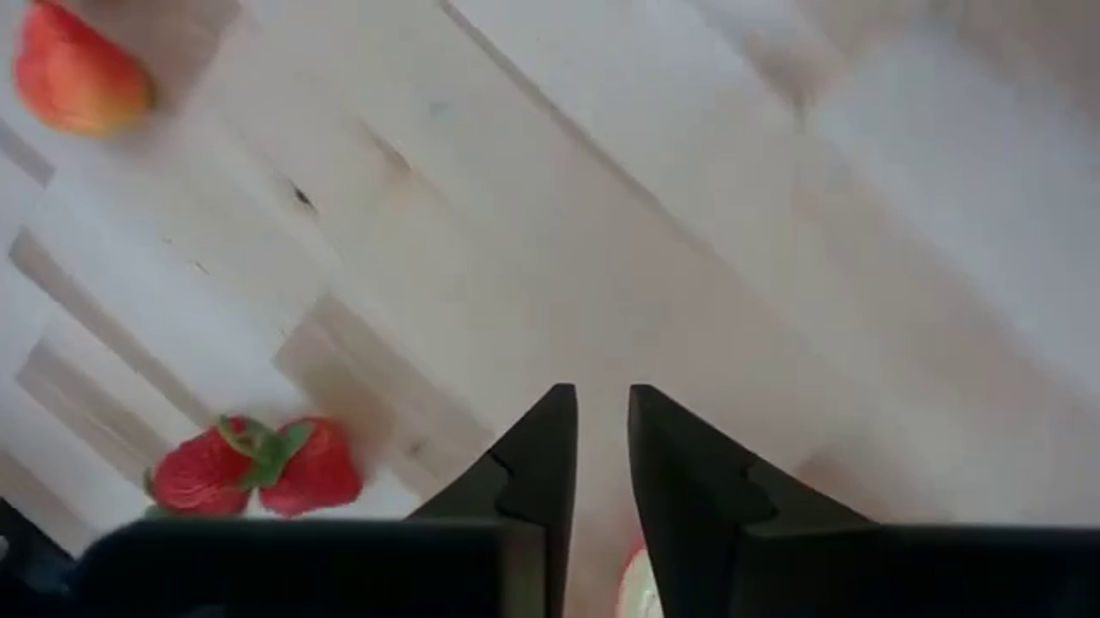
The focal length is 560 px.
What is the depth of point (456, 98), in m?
0.168
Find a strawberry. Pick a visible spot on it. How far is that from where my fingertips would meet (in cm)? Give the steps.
Where the fingertips would meet: at (607, 407), depth: about 10.9 cm
Strawberry: at (318, 483), depth: about 18.4 cm
Forward = object depth - fingertip depth = 18.4 - 10.9 = 7.5 cm
Right of the fingertips: about -8.8 cm
Down from the fingertips: about 3.8 cm
Total distance = sqrt(forward^2 + right^2 + down^2) = sqrt(7.5^2 + (-8.8)^2 + 3.8^2) = 12.2 cm
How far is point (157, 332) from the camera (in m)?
0.206
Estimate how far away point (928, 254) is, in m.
0.158
